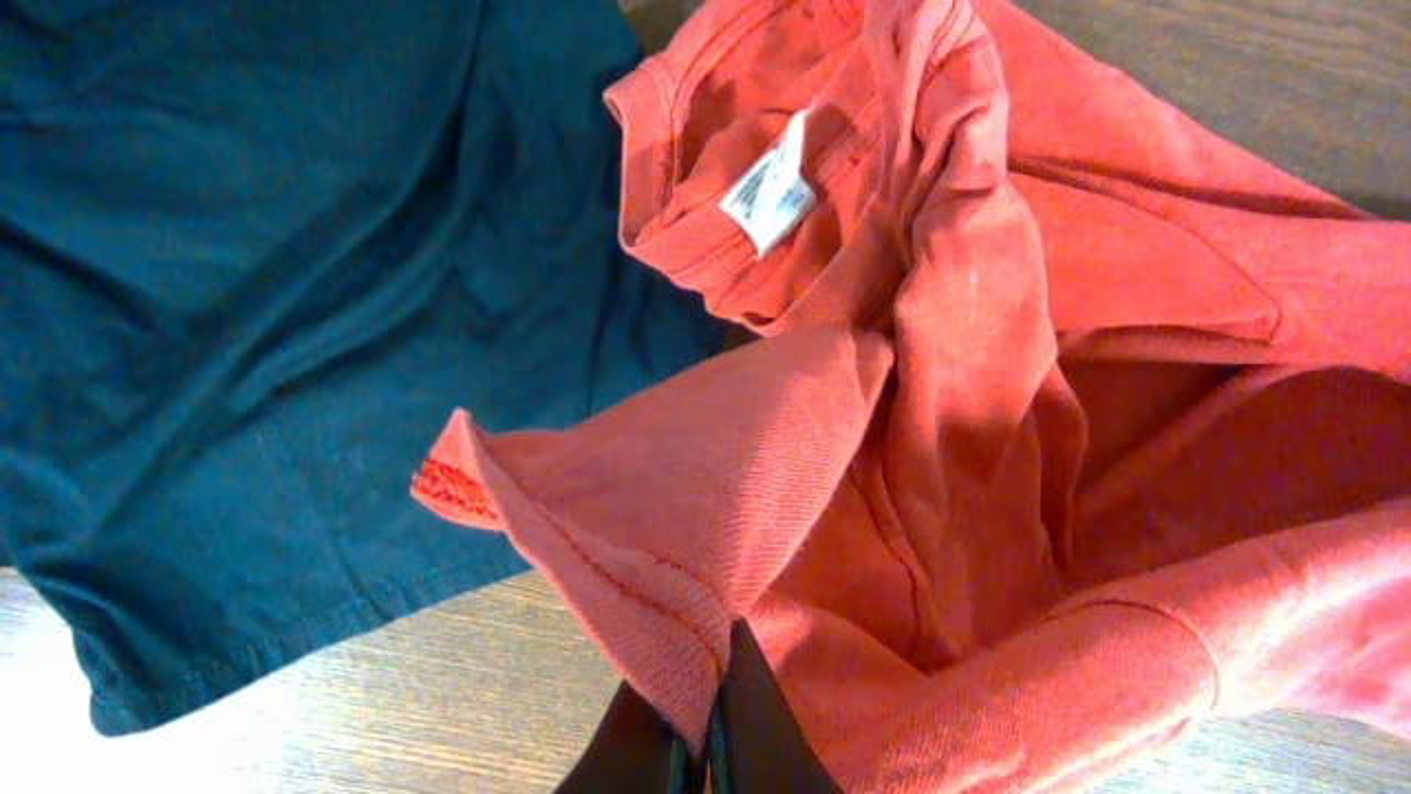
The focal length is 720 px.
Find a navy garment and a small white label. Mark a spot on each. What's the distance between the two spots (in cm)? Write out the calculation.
Navy garment: pixel (316, 263), depth ≈ 24.8 cm
Small white label: pixel (766, 201), depth ≈ 22.6 cm
Offset across the image ≈ 15.5 cm
Depth offset = 24.8 - 22.6 = 2.2 cm
Straight-line distance = √(offset across the image² + depth offset²) = √(15.5² + 2.2²) = 15.7 cm
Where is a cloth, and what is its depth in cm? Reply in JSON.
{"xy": [1030, 488], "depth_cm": 22.8}
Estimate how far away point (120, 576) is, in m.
0.243
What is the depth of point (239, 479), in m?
0.249
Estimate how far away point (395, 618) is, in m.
0.263
